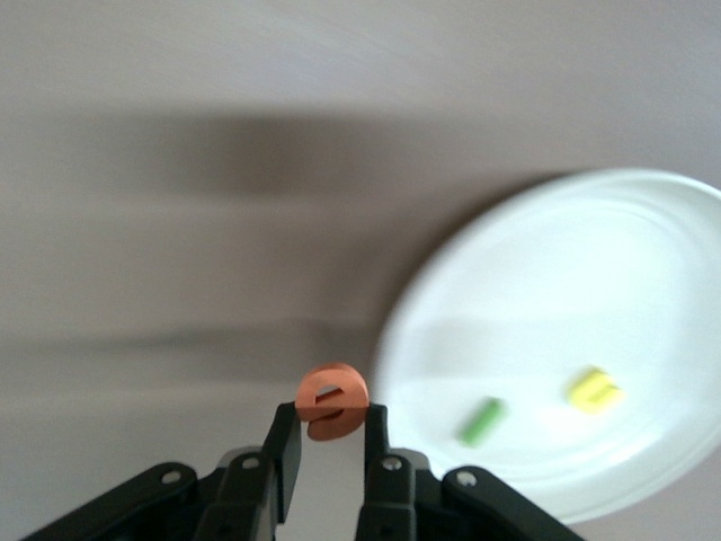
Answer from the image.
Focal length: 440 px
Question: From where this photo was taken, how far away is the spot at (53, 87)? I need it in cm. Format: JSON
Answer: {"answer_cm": 16.0}

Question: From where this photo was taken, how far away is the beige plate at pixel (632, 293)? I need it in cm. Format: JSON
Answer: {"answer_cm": 21.9}

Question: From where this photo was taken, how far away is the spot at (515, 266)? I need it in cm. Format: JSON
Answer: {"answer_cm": 20.5}

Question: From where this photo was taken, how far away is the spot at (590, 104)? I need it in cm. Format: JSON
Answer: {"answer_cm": 18.5}

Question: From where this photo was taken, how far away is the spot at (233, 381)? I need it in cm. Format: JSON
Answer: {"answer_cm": 21.6}

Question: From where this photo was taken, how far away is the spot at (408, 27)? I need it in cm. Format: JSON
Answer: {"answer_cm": 16.6}

